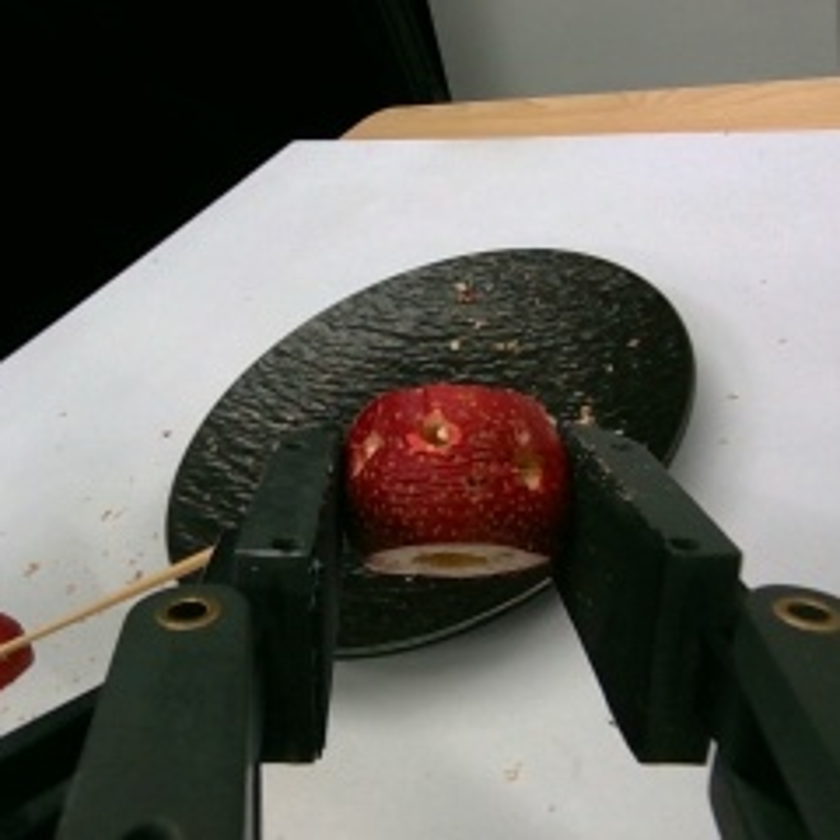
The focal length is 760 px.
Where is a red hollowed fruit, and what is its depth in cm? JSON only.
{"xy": [456, 463], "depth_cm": 8.6}
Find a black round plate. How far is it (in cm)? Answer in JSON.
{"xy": [540, 323], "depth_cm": 31.1}
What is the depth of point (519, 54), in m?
1.29
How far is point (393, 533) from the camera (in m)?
0.09
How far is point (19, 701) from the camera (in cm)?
29.5
